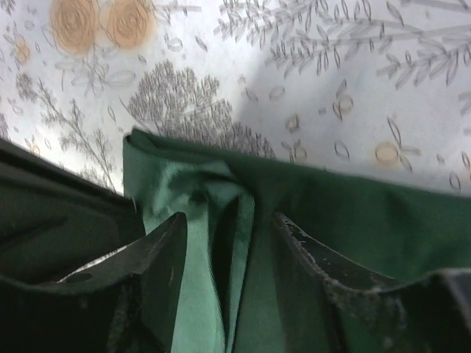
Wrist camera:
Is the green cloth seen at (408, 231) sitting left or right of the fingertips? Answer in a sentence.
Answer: To center on the green cloth, the arm must translate right.
